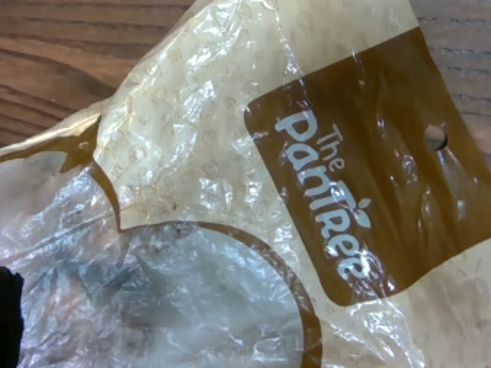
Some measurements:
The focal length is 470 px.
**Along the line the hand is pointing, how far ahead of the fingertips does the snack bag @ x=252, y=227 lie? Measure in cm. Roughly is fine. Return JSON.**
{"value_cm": 5}

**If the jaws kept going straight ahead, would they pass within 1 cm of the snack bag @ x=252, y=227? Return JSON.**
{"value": false}

